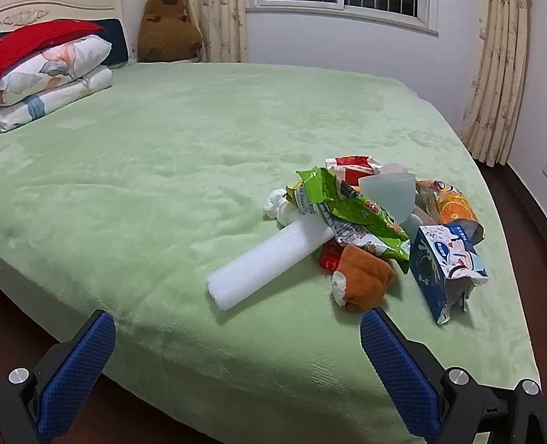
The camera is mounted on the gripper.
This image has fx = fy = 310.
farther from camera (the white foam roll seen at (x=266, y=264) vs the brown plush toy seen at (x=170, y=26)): the brown plush toy
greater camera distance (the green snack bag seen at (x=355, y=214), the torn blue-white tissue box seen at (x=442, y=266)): the green snack bag
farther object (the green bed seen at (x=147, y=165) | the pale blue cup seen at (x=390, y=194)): the green bed
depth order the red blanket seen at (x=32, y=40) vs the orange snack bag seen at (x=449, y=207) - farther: the red blanket
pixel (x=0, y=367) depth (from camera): 56 centimetres
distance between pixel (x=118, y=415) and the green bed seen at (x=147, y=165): 59 centimetres
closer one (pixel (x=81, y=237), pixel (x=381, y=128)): pixel (x=81, y=237)
